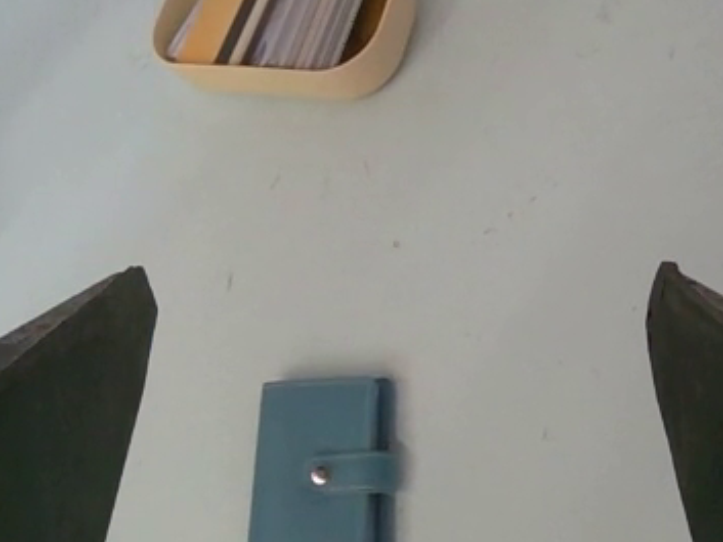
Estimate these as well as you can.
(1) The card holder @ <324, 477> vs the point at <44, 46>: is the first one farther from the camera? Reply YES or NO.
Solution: NO
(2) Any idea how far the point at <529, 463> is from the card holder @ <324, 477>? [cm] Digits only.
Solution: 10.7
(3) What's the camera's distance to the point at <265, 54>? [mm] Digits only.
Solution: 579
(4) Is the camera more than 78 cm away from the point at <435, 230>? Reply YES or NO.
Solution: NO
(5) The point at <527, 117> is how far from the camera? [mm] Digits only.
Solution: 520
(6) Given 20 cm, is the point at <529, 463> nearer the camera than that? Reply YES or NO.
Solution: NO
